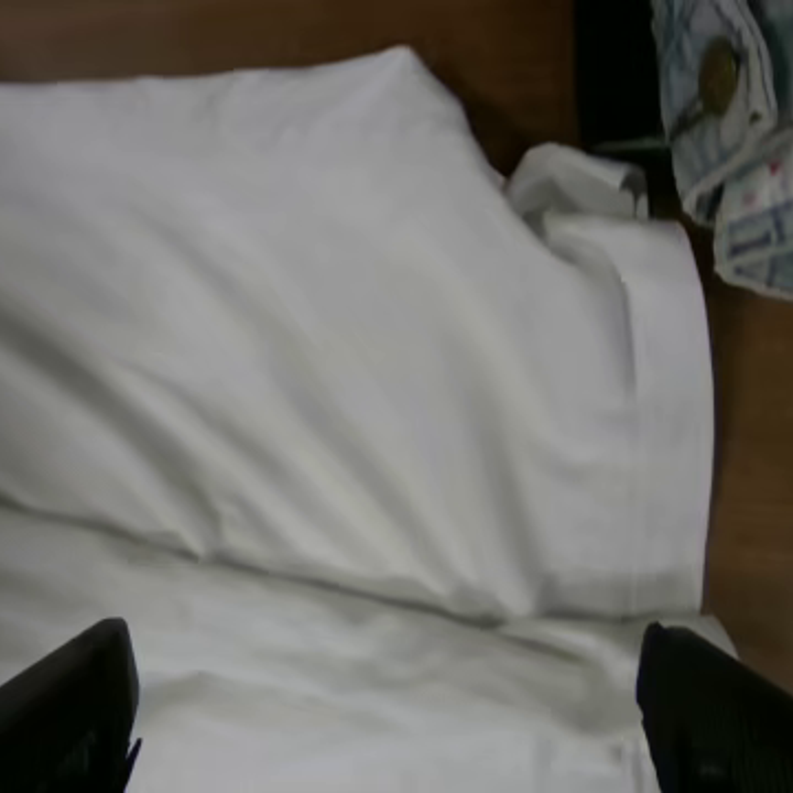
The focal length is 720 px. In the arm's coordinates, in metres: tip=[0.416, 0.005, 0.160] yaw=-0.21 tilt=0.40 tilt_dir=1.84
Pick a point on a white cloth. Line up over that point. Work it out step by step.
White cloth: at (168, 364)
Where the gripper would land: (493, 459)
Gap right in the picture: about -0.131 m
Gap up in the picture: about 0.033 m
Picture right, in the arm's axes = (cos(yaw), sin(yaw)) = (cos(-0.21), sin(-0.21)) = (0.978, -0.208)
Picture up, in the arm's axes = (-sin(yaw), cos(yaw)) = (0.208, 0.978)
Move = gap right * picture right + gap up * picture up = -0.131 * (0.978, -0.208) + 0.033 * (0.208, 0.978) = (-0.121, 0.060) m
Goal = tip + move = (0.416, 0.005) + (-0.121, 0.060) = (0.295, 0.065) m
Length of the move = sqrt((-0.121)^2 + 0.060^2) = 0.135 m
Lined up to begin with (within 0.02 m)? 0.135 >= 0.02, so no
